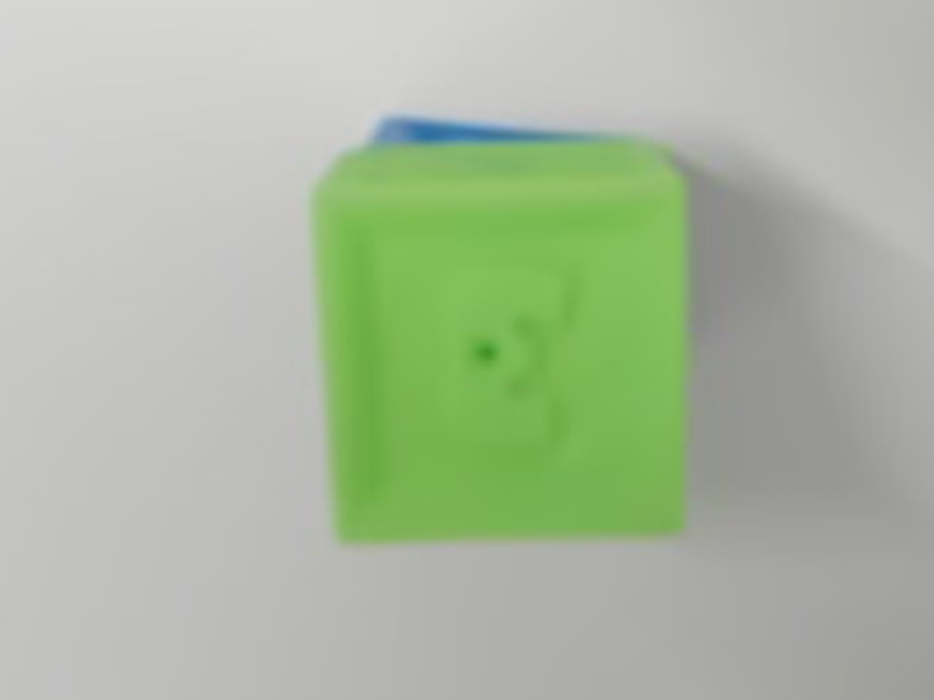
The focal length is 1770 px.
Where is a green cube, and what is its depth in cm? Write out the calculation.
Pixel: (501, 281)
Edge pixels: (325, 344), (686, 335)
Size in the image = √((686 - 325)² + (344 - 335)²) = 361 px
Physical size ≈ 5.3 cm
Depth = focal length · physical size / size in the image = 1770 · 5.3 / 361 = 26.0 cm
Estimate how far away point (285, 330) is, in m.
0.36
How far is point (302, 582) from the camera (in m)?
0.38
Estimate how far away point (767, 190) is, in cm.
35.6
